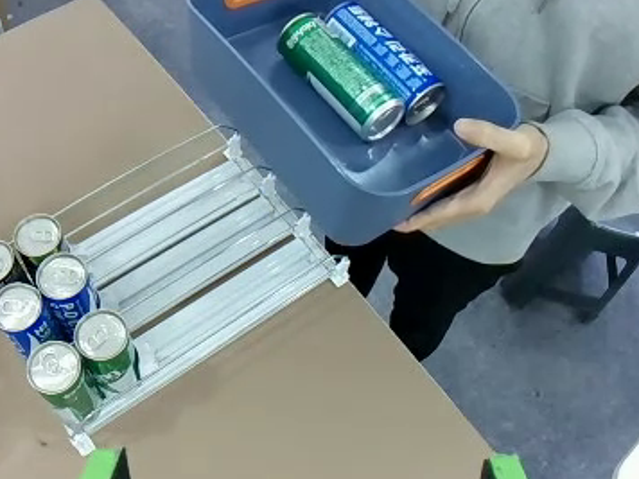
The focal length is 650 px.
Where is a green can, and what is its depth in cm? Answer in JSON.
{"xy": [332, 67], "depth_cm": 56.6}
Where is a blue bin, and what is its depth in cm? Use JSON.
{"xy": [356, 187], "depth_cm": 49.2}
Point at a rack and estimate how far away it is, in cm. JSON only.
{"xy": [192, 244], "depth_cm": 78.7}
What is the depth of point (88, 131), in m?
0.852
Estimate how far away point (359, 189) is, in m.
0.490
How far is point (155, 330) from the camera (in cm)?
73.5
